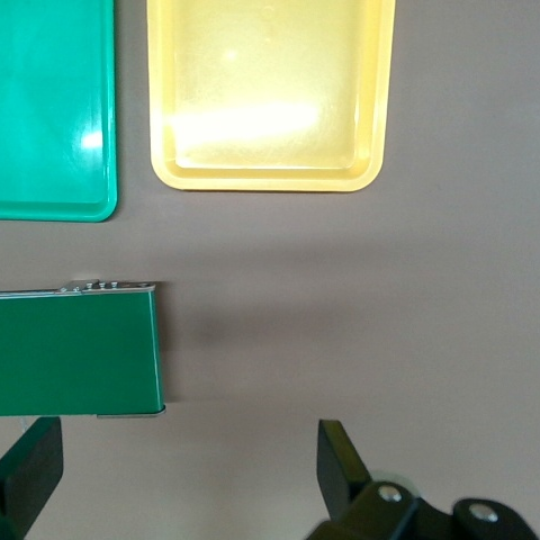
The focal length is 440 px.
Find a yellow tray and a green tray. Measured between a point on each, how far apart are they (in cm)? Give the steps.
Yellow tray: pixel (269, 89), depth ≈ 50.6 cm
Green tray: pixel (7, 81), depth ≈ 51.7 cm
Difference in the image plane ≈ 31.3 cm
Depth difference = 51.7 - 50.6 = 1.1 cm
Distance = √(difference in the image plane² + depth difference²) = √(31.3² + 1.1²) = 31.3 cm
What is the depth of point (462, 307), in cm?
55.4
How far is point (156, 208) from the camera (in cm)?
54.2
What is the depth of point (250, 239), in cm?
54.6
